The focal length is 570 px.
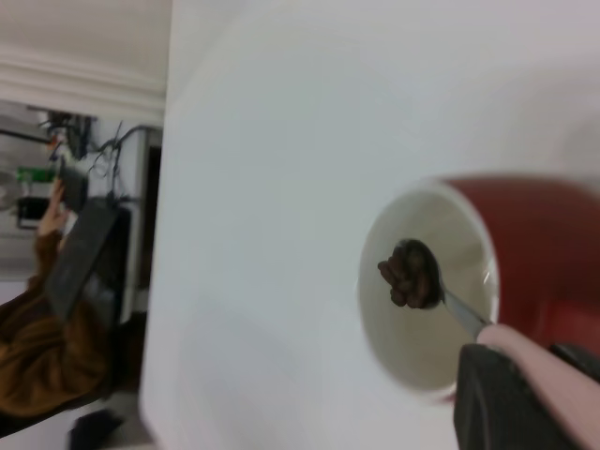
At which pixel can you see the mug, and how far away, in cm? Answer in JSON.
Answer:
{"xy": [525, 243], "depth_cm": 18.4}

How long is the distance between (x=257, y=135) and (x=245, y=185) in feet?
0.164

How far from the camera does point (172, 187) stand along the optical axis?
736 millimetres

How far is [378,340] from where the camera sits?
229 millimetres

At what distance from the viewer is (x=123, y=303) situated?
48.38 inches

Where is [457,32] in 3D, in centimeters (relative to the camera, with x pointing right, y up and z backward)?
(9.0, 10.9, -31.8)

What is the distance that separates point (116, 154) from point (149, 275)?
0.993 feet

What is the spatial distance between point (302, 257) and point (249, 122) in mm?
160

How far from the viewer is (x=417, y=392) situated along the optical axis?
20.5 cm

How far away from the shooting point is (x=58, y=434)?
2.637 metres

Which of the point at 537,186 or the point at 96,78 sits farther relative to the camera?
the point at 96,78

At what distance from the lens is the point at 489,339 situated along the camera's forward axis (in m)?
0.121

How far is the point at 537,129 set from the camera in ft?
0.890

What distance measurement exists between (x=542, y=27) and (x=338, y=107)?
167 mm

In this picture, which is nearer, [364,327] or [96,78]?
[364,327]

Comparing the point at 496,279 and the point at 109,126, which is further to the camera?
the point at 109,126

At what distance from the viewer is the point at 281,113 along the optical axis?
489 millimetres

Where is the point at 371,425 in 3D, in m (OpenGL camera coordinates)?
(0.049, -0.126, -0.370)
